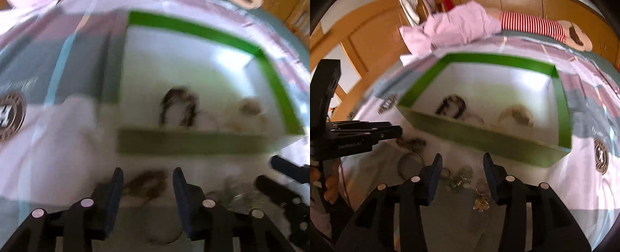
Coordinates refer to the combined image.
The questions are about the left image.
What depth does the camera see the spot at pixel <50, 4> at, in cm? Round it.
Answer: Approximately 26 centimeters
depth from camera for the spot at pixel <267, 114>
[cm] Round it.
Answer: Approximately 27 centimeters
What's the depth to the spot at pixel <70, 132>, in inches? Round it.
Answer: Approximately 7 inches
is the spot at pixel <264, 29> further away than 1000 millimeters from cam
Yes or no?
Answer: No
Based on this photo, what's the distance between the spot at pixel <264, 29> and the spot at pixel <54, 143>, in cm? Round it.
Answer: Approximately 87 centimeters
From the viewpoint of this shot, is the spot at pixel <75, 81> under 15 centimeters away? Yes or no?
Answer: No
